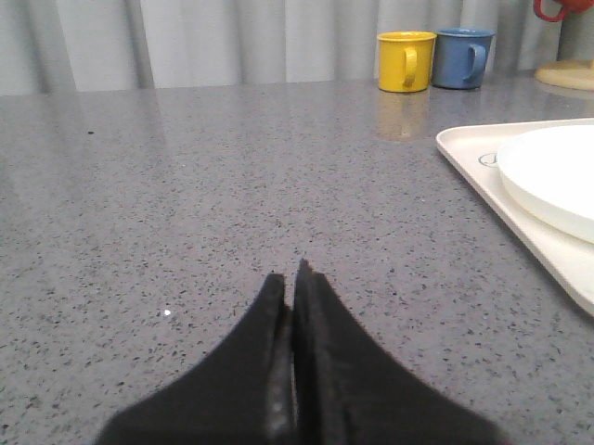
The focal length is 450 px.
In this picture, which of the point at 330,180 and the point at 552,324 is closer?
the point at 552,324

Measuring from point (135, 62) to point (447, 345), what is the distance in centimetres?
64.0

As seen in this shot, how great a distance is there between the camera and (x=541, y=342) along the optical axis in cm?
19.8

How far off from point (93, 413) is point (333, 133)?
35.0 cm

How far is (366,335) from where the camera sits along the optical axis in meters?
0.086

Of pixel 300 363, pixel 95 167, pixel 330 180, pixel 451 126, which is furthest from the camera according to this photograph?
pixel 451 126

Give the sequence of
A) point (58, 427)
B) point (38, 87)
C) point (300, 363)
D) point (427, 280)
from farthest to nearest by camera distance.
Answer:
point (38, 87), point (427, 280), point (58, 427), point (300, 363)

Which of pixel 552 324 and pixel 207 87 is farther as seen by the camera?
pixel 207 87

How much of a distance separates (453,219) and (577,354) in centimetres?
12.1

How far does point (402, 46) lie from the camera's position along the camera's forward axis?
0.576m

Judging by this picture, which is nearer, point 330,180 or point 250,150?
point 330,180

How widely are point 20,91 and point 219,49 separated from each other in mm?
301

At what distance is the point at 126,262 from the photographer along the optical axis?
0.269 m

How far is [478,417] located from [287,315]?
5.3 cm

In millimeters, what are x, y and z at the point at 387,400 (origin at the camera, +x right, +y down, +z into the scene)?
(13, 28, 64)

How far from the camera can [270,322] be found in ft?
0.299

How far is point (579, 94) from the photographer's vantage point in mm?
567

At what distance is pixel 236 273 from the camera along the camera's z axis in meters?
0.255

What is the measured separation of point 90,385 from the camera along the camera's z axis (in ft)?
0.618

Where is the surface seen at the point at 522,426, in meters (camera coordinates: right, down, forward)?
(0.080, 0.080, 0.163)

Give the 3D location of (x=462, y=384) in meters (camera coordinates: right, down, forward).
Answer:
(0.065, 0.072, 0.181)

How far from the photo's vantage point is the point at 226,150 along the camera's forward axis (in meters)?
0.437

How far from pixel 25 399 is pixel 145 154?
0.940ft
